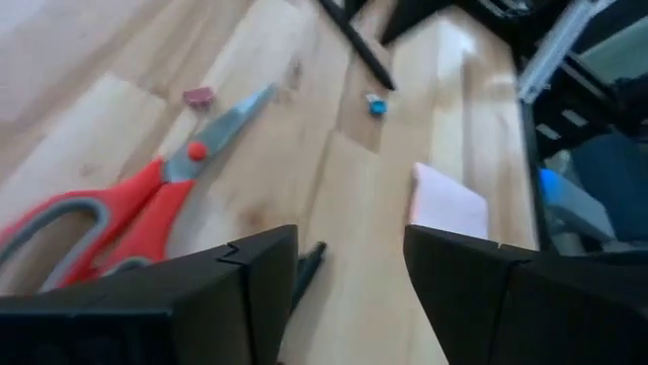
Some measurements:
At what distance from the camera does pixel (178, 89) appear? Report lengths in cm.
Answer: 19.4
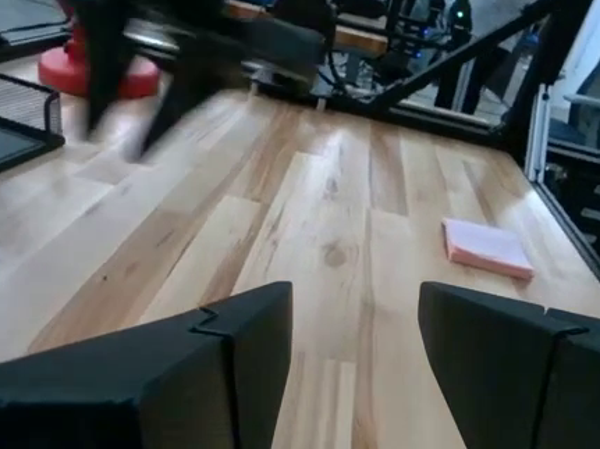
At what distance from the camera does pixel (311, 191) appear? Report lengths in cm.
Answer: 46.3
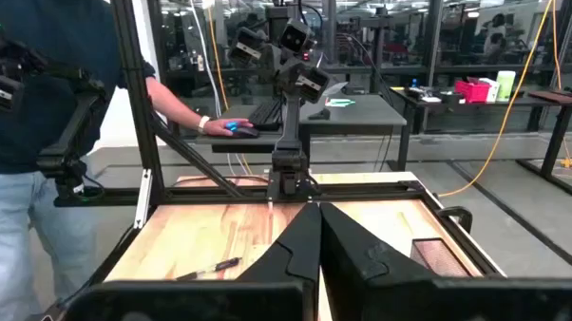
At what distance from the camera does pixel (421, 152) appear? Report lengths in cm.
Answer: 335.1
